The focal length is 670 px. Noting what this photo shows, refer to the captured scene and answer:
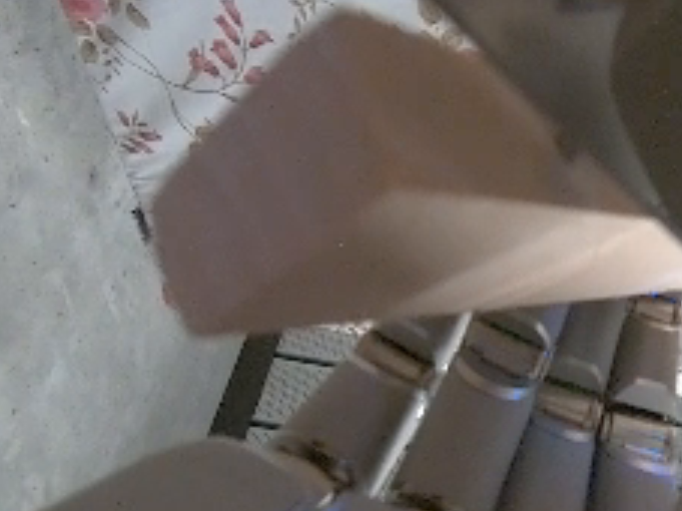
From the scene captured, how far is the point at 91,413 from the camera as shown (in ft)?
3.813

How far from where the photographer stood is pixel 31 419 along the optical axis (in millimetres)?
1019

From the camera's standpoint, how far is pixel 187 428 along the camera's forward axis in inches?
61.12

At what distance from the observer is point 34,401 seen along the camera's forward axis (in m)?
1.021

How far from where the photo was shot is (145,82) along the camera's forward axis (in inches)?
32.46

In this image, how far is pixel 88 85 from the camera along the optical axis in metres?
1.079

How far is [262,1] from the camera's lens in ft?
2.364

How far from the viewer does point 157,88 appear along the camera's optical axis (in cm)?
82.1

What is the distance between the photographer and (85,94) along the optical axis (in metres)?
1.075

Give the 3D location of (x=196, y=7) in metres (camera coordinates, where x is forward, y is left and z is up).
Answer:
(0.749, 0.117, 0.205)
